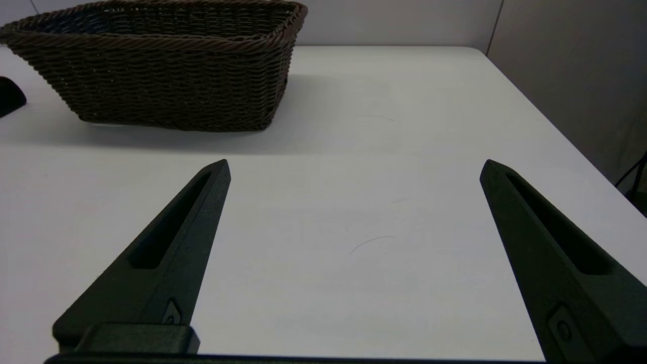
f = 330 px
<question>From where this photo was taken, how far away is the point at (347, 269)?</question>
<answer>25.0 centimeters, roughly.</answer>
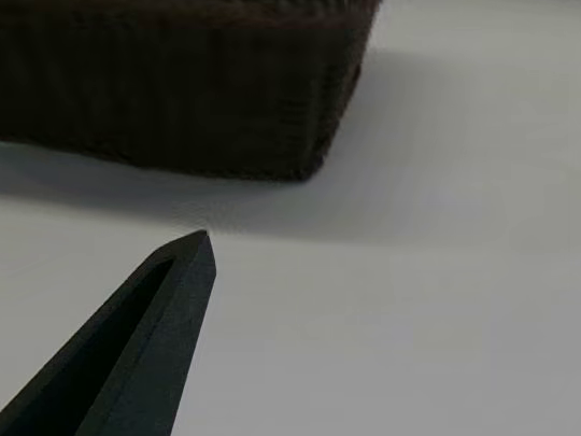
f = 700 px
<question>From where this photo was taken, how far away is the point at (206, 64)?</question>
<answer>36.4 centimeters, roughly.</answer>
